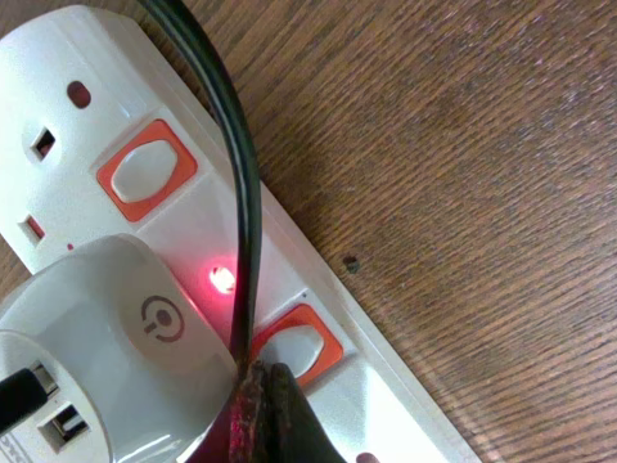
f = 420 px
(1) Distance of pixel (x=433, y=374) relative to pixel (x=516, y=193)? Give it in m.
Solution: Approximately 0.052 meters
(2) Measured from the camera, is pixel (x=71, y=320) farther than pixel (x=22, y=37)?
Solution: No
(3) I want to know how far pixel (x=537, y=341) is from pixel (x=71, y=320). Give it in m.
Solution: Approximately 0.105 meters
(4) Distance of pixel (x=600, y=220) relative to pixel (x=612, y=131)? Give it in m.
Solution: Approximately 0.019 meters
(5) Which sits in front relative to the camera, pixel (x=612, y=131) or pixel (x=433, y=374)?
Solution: Pixel (x=612, y=131)
